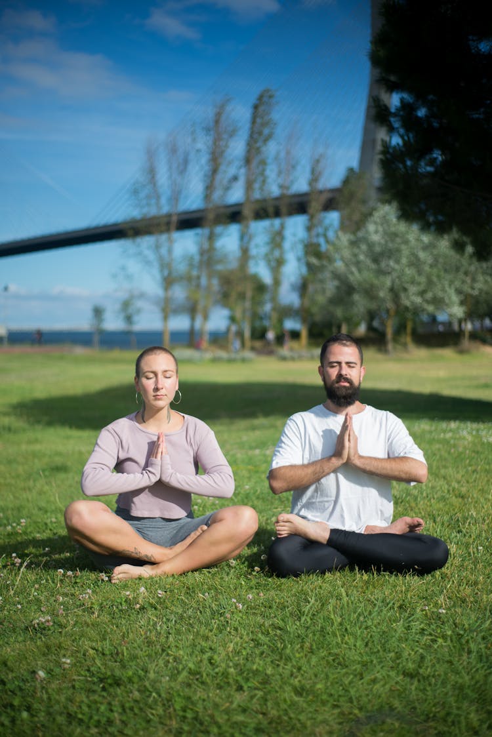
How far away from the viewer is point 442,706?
2625mm

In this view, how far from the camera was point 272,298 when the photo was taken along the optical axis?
1864 inches

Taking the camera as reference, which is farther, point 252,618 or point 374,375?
point 374,375

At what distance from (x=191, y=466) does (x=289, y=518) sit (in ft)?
2.29

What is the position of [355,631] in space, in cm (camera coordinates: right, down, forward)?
(53, 128, 321)

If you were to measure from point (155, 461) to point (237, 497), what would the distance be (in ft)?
9.17

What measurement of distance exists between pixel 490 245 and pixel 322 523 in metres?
9.95

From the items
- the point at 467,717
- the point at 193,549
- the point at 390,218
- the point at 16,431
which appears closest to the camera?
the point at 467,717

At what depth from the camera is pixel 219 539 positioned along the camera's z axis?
404cm

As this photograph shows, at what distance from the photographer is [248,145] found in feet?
142

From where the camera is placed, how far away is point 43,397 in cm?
1817

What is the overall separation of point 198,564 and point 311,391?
569 inches

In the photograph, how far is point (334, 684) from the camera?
277cm

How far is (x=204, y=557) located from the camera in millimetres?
4090

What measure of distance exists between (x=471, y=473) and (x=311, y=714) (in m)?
4.87

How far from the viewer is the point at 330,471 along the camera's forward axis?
3918 mm

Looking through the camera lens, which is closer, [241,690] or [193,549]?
[241,690]

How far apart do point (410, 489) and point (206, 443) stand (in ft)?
9.78

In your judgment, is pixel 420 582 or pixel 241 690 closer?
pixel 241 690

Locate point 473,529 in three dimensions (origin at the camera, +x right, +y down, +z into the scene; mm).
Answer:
(1686, 1195, 4902)

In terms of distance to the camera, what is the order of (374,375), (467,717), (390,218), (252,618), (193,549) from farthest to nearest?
(390,218) > (374,375) > (193,549) > (252,618) > (467,717)

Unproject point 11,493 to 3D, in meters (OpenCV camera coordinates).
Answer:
(-2.61, 1.39, 7.36)

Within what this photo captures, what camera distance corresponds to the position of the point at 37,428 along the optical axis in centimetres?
1270
